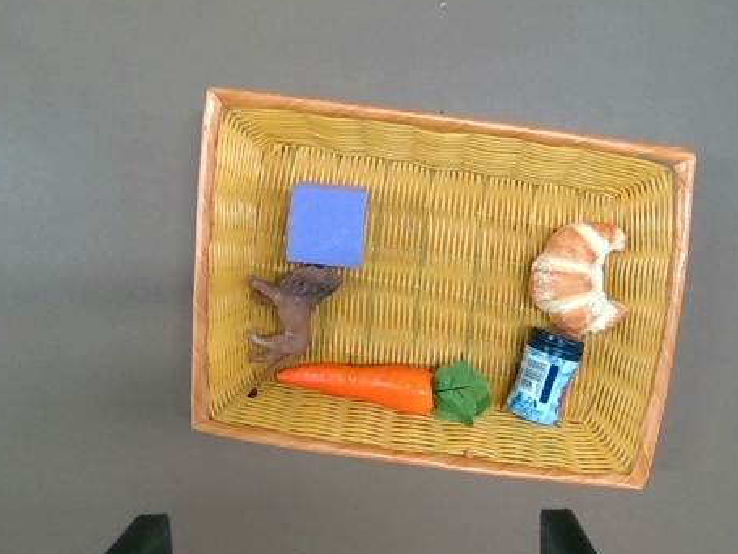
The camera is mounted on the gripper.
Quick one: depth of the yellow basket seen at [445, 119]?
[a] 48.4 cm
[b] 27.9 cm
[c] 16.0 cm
[a] 48.4 cm
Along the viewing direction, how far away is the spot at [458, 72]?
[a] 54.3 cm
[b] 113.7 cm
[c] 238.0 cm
[a] 54.3 cm
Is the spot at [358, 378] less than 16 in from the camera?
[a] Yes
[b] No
[b] No
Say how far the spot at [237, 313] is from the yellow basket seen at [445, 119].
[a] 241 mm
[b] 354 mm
[a] 241 mm
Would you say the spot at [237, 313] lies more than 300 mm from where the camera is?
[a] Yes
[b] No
[a] Yes
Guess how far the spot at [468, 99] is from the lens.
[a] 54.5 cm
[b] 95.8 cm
[a] 54.5 cm
